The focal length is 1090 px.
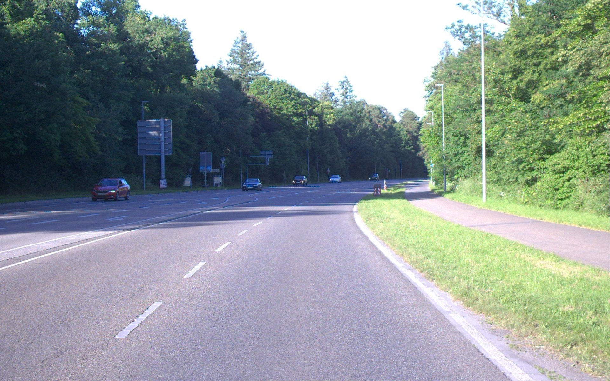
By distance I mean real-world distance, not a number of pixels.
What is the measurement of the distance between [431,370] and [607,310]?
428cm

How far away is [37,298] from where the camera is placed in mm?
13545

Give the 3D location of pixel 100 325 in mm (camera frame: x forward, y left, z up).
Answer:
(11041, 2049, -1403)

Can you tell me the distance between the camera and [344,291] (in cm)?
1434

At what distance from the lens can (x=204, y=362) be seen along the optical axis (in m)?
8.93

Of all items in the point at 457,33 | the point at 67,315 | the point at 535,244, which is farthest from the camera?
the point at 457,33

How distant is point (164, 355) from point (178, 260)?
10.2 meters

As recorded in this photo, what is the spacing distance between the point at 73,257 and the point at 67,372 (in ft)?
38.7

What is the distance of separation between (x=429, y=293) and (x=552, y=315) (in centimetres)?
280

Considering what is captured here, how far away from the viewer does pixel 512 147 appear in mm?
54133

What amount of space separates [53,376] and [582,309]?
20.7 feet

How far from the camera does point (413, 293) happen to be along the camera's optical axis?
14.4m

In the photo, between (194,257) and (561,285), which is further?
(194,257)

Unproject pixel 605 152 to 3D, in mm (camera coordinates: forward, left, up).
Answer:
(37704, -10481, 1184)

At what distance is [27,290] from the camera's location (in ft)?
48.4

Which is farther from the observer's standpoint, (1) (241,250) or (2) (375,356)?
(1) (241,250)

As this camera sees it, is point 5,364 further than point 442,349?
No

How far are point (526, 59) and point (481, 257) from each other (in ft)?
126

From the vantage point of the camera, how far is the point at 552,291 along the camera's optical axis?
14.0 metres

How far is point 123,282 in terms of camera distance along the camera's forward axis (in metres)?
15.4

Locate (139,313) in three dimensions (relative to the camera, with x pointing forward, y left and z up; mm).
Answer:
(11921, 1786, -1386)

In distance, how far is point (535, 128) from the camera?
46.7m

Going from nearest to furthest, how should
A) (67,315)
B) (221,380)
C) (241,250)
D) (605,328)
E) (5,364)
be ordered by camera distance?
(221,380)
(5,364)
(605,328)
(67,315)
(241,250)
